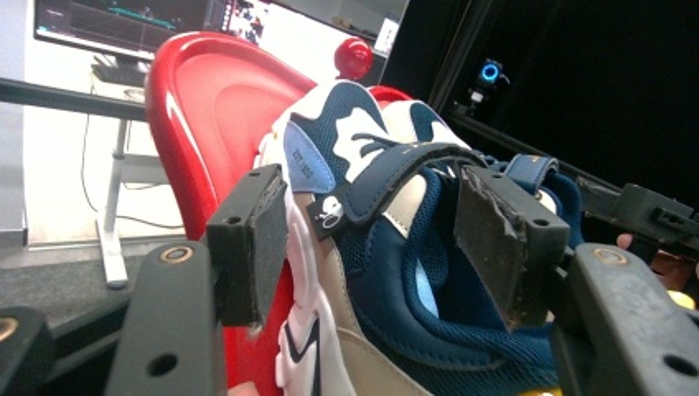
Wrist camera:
What distance is the spot at [79, 215] from the camera at?
[A] 1.62 m [B] 3.09 m
A
What distance is the spot at [591, 278] from the camera at?
[A] 0.06 m [B] 0.11 m
A
What distance is the spot at [500, 70] from the camera at?
[A] 1.34 m [B] 2.63 m [C] 5.14 m
A
What distance is the spot at [505, 154] from the camera at?
[A] 10.44 m [B] 1.31 m [C] 2.62 m [D] 5.23 m
B
What distance is the spot at [559, 94] from the camera at?
[A] 1.22 m [B] 2.07 m [C] 3.50 m
A
What distance is the spot at [432, 340] from the camera at?
[A] 0.05 m [B] 0.11 m
B
How far does the spot at [332, 342] lie from the point of view of this shot?
[A] 0.08 m [B] 0.02 m [C] 0.04 m [D] 0.14 m
D
